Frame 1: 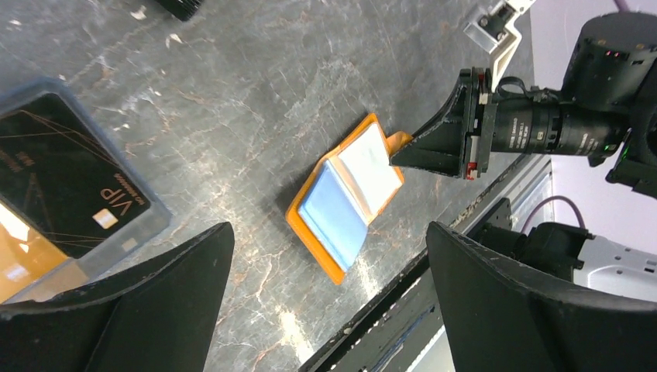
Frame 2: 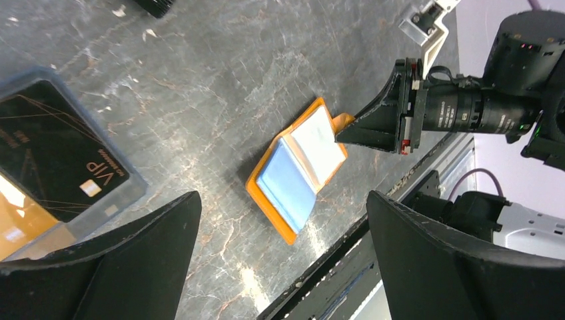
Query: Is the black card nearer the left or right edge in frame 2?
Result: Left.
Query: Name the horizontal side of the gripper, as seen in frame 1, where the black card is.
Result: Left.
